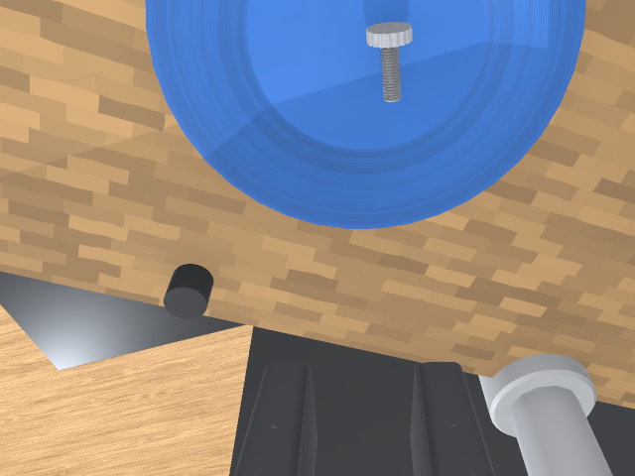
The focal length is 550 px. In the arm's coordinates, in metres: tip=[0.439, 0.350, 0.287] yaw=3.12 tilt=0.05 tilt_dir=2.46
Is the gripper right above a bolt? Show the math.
Bolt: at (389, 53)
Going straight down, the gripper lands at: (342, 62)
Offset right in the picture ≈ 0.025 m
Offset up in the picture ≈ 0.010 m
Picture right, in the arm's axes = (cos(yaw), sin(yaw)) = (cos(3.12), sin(3.12)) = (-1.000, 0.022)
Picture up, in the arm's axes = (-sin(yaw), cos(yaw)) = (-0.022, -1.000)
Move = offset right × picture right + offset up × picture up = 0.025 × (-1.000, 0.022) + 0.010 × (-0.022, -1.000) = (-0.025, -0.009) m
New position = tip + move = (0.439, 0.350) + (-0.025, -0.009) = (0.414, 0.341) m
Distance to move = √((-0.025)² + (-0.009)²) = 0.027 m
Lined up (within 0.02 m)? 0.027 ≥ 0.02, so no
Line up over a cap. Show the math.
Cap: at (189, 292)
Going straight down, the gripper lands at: (342, 62)
Offset right in the picture ≈ -0.107 m
Offset up in the picture ≈ -0.144 m
Picture right, in the arm's axes = (cos(yaw), sin(yaw)) = (cos(3.12), sin(3.12)) = (-1.000, 0.022)
Picture up, in the arm's axes = (-sin(yaw), cos(yaw)) = (-0.022, -1.000)
Move = offset right × picture right + offset up × picture up = -0.107 × (-1.000, 0.022) + (-0.144) × (-0.022, -1.000) = (0.110, 0.142) m
New position = tip + move = (0.439, 0.350) + (0.110, 0.142) = (0.549, 0.492) m
Distance to move = √(0.110² + 0.142²) = 0.180 m
Lined up before moving (within 0.02 m)? 0.180 ≥ 0.02, so no
